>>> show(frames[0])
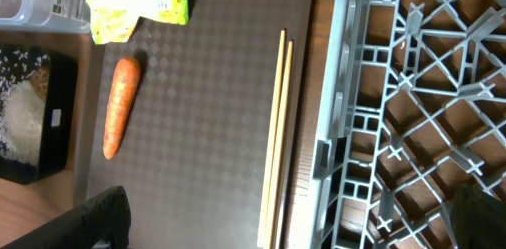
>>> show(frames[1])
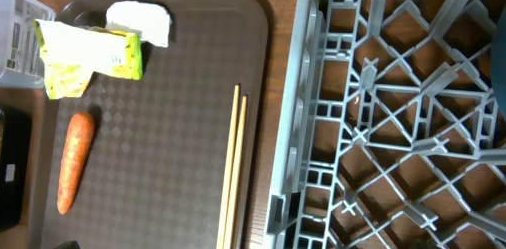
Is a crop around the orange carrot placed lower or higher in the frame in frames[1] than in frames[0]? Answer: lower
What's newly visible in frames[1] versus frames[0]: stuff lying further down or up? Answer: up
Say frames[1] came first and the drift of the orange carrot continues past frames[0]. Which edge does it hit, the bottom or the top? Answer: the top
